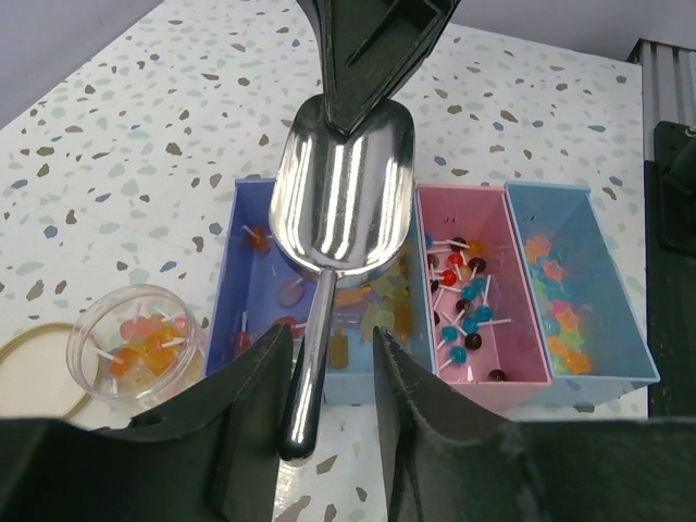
Prompt: Which one's nearer to the gripper jaws — the metal scoop or the box at (561, 244)?
Response: metal scoop

